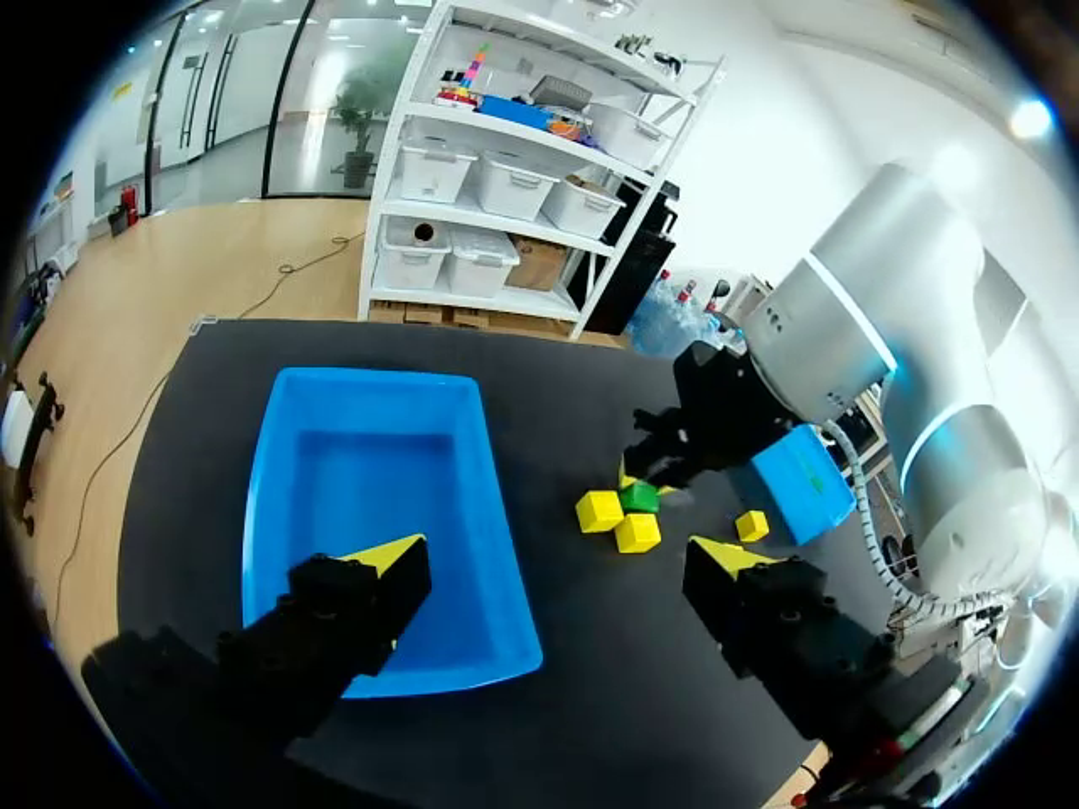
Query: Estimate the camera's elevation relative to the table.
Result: 27.9 centimeters
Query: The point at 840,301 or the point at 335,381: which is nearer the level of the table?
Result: The point at 335,381
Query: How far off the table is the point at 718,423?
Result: 15.1 centimeters
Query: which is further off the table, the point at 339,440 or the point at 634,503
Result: The point at 634,503
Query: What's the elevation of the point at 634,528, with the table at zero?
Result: 2.9 centimeters
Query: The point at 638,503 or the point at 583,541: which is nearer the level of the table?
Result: The point at 583,541
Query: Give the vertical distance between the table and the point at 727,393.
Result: 17.3 centimeters
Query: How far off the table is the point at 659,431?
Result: 11.1 centimeters
